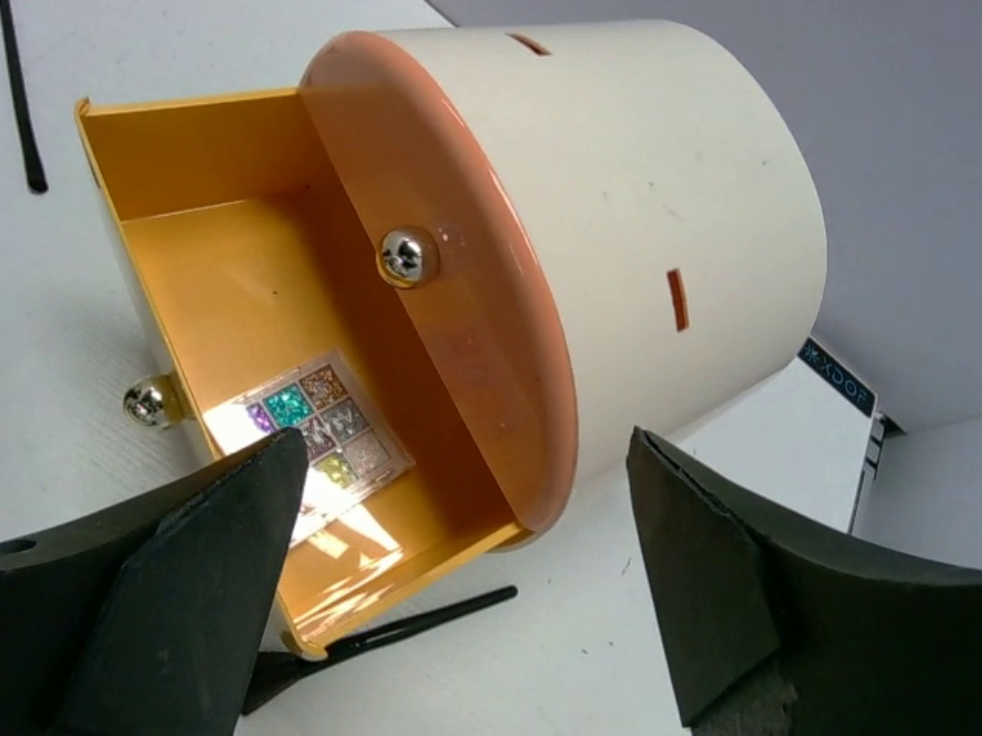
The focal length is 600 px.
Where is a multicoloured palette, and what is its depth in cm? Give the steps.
Location: (356, 456)
Endpoints: (268, 384), (350, 507)
Size in pixels = sqrt((350 - 268)^2 + (507 - 384)^2) = 148 px
Actual size ≈ 7.0 cm
Distance = focal length * actual size / size in pixels = 600 * 7.0 / 148 = 28.4 cm
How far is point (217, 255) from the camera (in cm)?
29.9
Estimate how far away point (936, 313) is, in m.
0.533
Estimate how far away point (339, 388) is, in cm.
29.9
